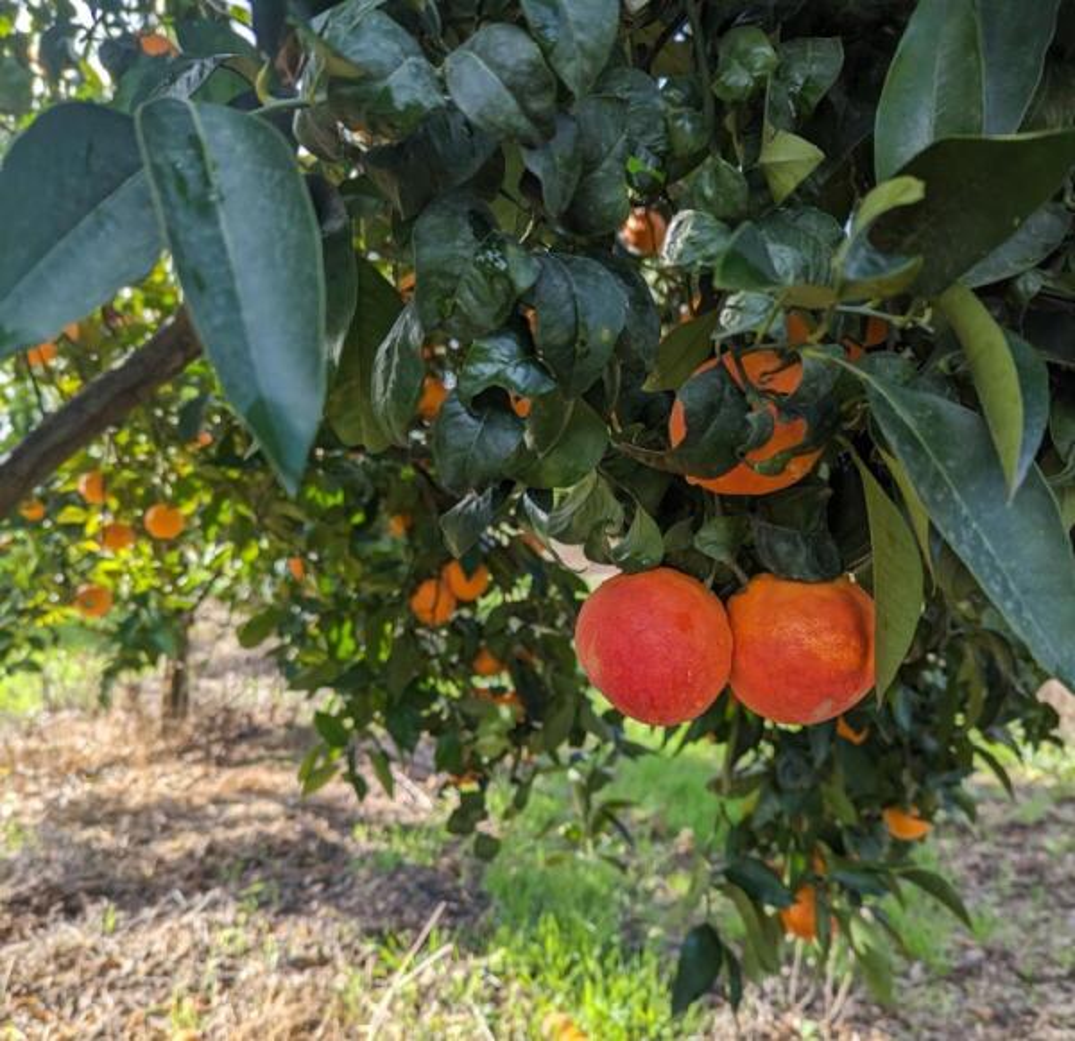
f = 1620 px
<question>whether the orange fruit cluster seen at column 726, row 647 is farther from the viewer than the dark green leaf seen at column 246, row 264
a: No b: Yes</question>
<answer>b</answer>
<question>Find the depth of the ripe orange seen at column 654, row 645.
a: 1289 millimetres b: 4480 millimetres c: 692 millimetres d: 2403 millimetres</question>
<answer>c</answer>
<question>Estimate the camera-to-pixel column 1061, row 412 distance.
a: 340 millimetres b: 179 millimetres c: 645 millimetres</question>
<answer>c</answer>
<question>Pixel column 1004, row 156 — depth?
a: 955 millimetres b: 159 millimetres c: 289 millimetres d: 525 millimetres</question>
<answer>d</answer>
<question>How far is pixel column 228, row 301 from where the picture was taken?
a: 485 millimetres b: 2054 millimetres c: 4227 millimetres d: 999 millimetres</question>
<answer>a</answer>
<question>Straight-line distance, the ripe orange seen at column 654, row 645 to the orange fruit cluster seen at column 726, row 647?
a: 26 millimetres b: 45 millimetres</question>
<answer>b</answer>
